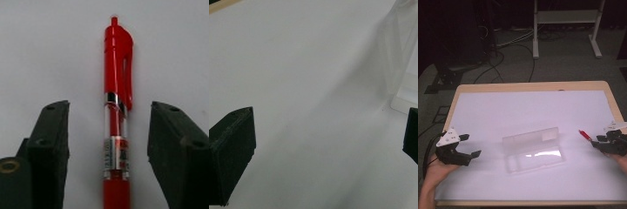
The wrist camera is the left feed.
1. Of point <139, 187> and point <150, 10>, which one is farther from the camera?
1) point <150, 10>
2) point <139, 187>
1
2. Of point <130, 83> and point <161, 158>, which one is farther from the camera?
1) point <161, 158>
2) point <130, 83>
2
3. Of point <188, 157> and the red pen near <116, 140>, which one is farther from the camera?
1) point <188, 157>
2) the red pen near <116, 140>
2
4. Work out how far point <121, 89> is from the camera's viewpoint.
1) 13.7 cm
2) 7.1 cm
1
